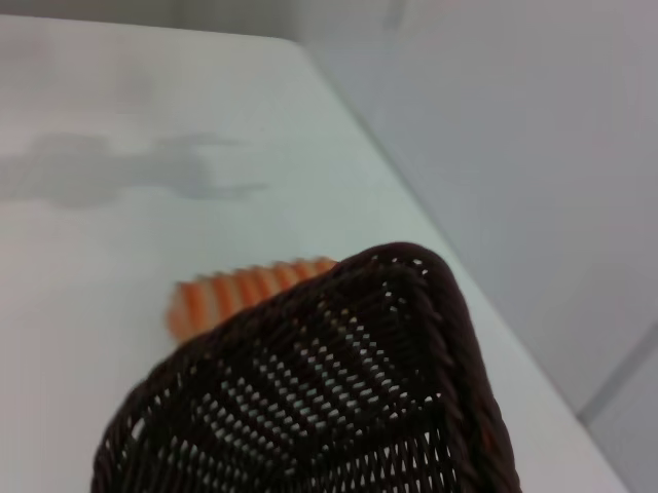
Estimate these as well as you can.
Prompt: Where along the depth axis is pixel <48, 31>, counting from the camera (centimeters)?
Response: That's 69.7 cm.

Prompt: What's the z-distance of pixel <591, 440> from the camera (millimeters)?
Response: Depth: 467 mm.

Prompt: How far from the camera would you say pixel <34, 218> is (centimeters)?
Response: 47.8 cm, roughly.

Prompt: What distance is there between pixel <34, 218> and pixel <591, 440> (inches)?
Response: They're about 17.7 in apart.

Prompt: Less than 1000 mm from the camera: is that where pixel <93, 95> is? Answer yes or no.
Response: yes

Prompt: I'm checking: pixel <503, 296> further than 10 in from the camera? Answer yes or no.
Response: yes

